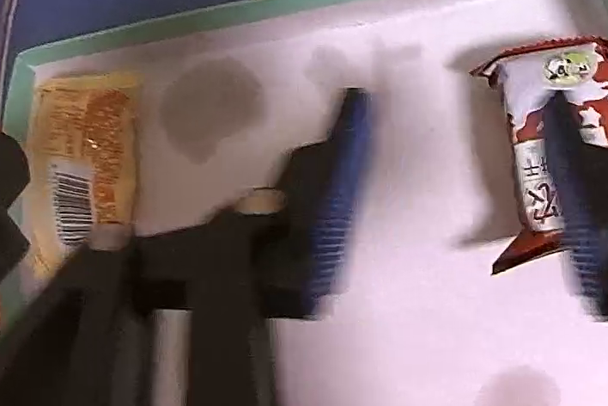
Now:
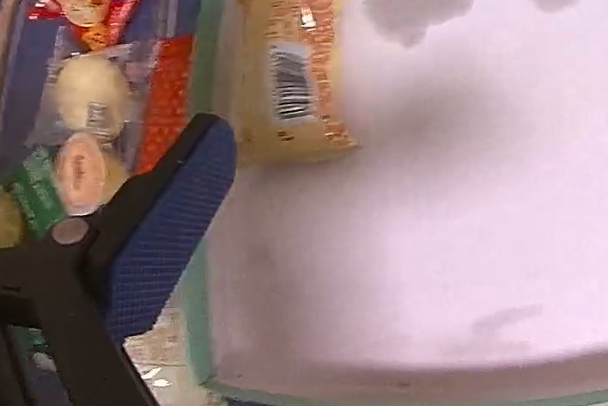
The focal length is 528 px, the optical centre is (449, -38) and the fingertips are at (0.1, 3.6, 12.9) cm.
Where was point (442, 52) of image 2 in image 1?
[233, 172]
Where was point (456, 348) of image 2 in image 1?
out of view
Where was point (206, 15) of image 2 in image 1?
[10, 112]
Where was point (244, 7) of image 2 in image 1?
[39, 108]
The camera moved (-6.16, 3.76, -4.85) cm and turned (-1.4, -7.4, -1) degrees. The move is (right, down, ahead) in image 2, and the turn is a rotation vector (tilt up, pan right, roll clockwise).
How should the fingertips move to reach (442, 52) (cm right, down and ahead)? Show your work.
Match in image 1: (233, 172)
Lens distortion: too large to triangulate
Depth: about 25.6 cm
Right of the camera = (x - centre x) * depth / focal length = (442 - 449) * 25.6 / 528 = -0.3 cm
Down from the camera = (y - centre y) * depth / focal length = (52 - (-38)) * 25.6 / 528 = 4.4 cm
From the fingertips = (right, down, depth) - fingertips = (-0.3, 4.4, 25.6) - (0.1, 3.6, 12.9) = (-0.4, 0.8, 12.7) cm
Is that point where the fingertips would close? no
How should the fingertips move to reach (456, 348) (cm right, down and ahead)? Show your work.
Match in image 1: out of view, so can't triangulate
Depth: about 18.1 cm
Right of the camera: about 0.3 cm
Down from the camera: about 16.4 cm
From the fingertips = (right, down, depth) - fingertips = (0.3, 16.4, 18.1) - (0.1, 3.6, 12.9) = (0.2, 12.8, 5.2) cm
Is that point where the fingertips would close? no
